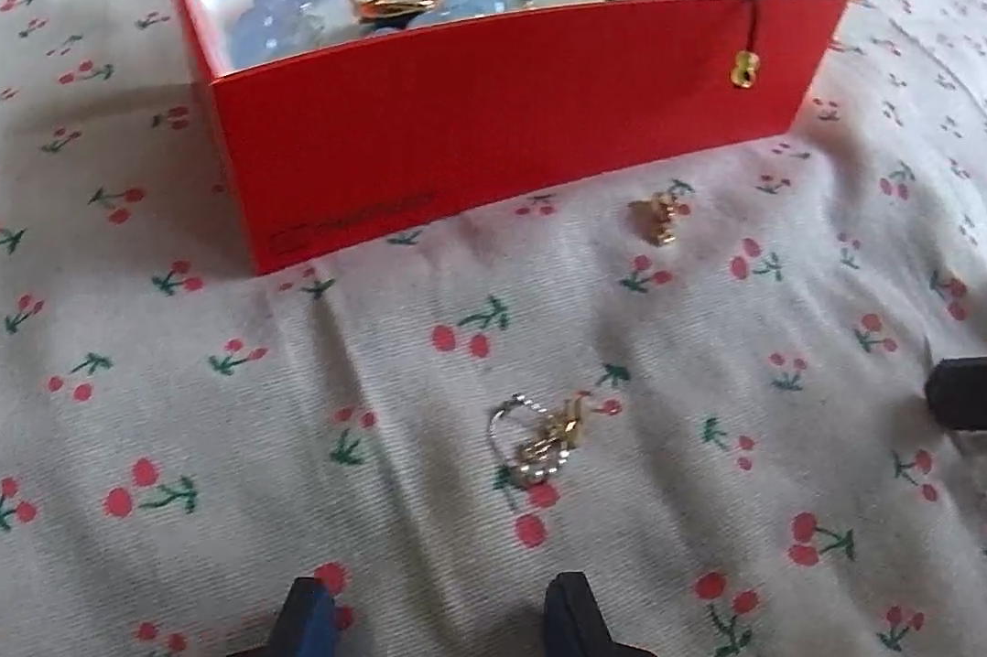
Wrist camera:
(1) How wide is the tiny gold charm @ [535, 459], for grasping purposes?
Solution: 1.9 centimeters.
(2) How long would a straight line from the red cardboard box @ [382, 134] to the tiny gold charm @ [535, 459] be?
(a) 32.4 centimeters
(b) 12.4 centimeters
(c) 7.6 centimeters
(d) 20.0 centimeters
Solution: c
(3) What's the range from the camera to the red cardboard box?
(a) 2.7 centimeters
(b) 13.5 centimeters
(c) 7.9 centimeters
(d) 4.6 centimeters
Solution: b
